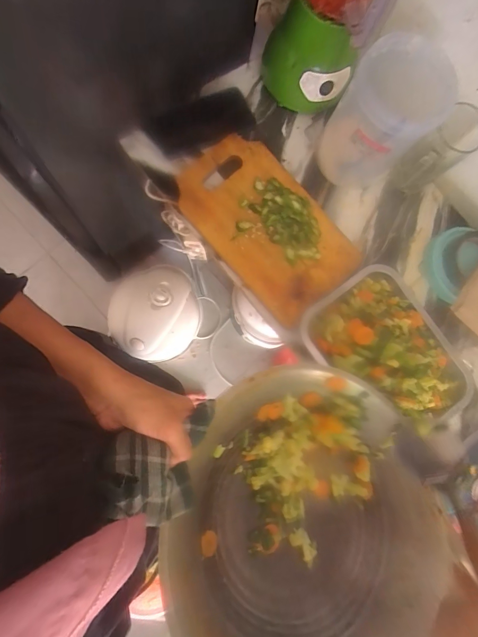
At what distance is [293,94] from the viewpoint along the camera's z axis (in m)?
0.52

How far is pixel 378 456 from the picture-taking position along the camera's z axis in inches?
19.11

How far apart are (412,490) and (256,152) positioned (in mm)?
550

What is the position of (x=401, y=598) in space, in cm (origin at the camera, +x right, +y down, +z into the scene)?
(19.9, 34.4, 42.2)

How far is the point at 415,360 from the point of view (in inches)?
18.60

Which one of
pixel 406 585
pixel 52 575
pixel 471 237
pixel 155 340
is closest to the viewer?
pixel 52 575

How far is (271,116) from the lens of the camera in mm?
573

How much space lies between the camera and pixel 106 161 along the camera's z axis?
0.79m

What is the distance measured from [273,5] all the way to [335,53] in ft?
0.66

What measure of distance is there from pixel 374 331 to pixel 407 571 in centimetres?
30.7

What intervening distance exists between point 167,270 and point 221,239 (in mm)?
545

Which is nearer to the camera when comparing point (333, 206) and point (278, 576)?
point (278, 576)

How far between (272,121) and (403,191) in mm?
248

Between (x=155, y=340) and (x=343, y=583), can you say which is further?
(x=155, y=340)

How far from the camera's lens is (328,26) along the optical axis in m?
0.45

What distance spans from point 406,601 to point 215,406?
340mm

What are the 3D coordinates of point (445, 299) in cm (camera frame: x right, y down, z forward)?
(33.2, -3.1, 55.2)

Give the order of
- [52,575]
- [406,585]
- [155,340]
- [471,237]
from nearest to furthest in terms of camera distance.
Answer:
[52,575], [406,585], [471,237], [155,340]

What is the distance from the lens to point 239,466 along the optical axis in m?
0.45

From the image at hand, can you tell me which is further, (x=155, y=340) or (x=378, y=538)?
(x=155, y=340)

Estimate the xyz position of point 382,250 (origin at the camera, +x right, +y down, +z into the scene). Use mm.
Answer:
(238, -113, 569)

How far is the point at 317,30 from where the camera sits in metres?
0.45

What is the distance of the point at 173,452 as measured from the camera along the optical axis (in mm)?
317
